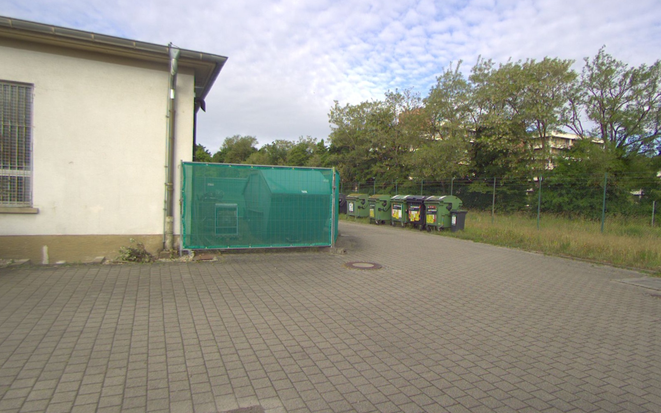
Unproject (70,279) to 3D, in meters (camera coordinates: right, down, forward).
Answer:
(-3.87, 1.05, 6.06)

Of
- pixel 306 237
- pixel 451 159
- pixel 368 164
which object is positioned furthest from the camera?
pixel 368 164

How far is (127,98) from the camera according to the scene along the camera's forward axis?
8268mm

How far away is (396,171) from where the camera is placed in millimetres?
51574

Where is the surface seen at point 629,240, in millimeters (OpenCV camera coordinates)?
(8138, 899, 10871)

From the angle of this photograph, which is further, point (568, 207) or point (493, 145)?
point (493, 145)

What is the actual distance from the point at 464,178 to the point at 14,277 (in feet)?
122

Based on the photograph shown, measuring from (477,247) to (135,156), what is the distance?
873 cm

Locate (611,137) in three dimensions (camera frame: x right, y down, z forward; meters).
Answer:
(21.10, -4.96, 30.16)

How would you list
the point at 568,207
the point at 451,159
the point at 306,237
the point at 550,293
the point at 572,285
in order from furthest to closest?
1. the point at 451,159
2. the point at 568,207
3. the point at 306,237
4. the point at 572,285
5. the point at 550,293

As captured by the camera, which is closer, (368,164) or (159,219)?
(159,219)

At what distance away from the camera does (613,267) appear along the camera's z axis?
8.56 meters

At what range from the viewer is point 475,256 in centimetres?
950

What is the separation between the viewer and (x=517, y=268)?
8212 mm

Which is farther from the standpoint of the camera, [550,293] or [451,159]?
[451,159]

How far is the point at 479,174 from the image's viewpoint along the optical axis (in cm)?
3599

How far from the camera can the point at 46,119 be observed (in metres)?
7.71

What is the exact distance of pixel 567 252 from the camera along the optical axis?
10307mm

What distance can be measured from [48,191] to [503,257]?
9.76m

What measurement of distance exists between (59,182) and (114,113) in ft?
5.39

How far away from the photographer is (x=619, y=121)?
92.3ft

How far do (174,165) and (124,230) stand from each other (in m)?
1.64

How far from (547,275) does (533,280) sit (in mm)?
648
